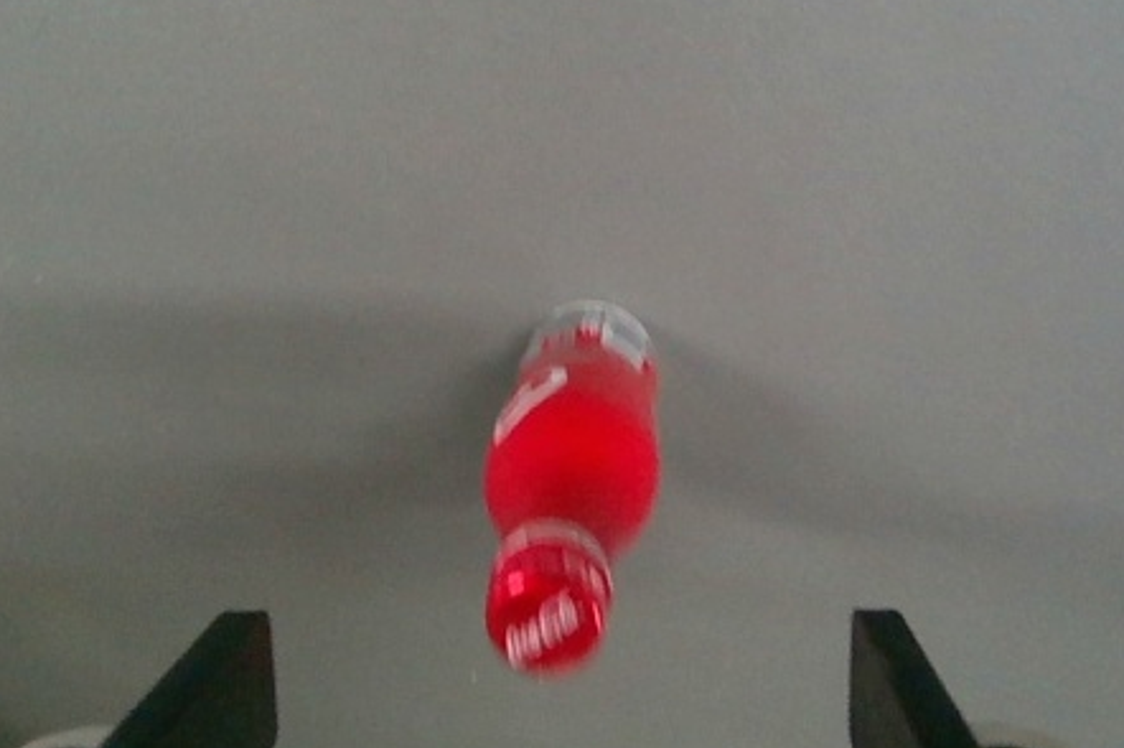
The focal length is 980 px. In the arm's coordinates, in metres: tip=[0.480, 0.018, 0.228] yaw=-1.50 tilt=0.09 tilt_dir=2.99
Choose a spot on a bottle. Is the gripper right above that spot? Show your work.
Bottle: at (568, 477)
Where the gripper would land: (587, 384)
Error right in the image ~ -0.004 m
Error up in the image ~ -0.011 m
Image right, in the arm's axes = (cos(yaw), sin(yaw)) = (cos(-1.50), sin(-1.50)) = (0.071, -0.997)
Image up, in the arm's axes = (-sin(yaw), cos(yaw)) = (0.997, 0.071)
Move = error right * image right + error up * image up = -0.004 * (0.071, -0.997) + (-0.011) * (0.997, 0.071) = (-0.011, 0.003) m
Target = tip + move = (0.480, 0.018) + (-0.011, 0.003) = (0.469, 0.021) m
Distance to move = sqrt((-0.011)**2 + 0.003**2) = 0.011 m
Lined up (within 0.02 m)? 0.011 < 0.02, so yes
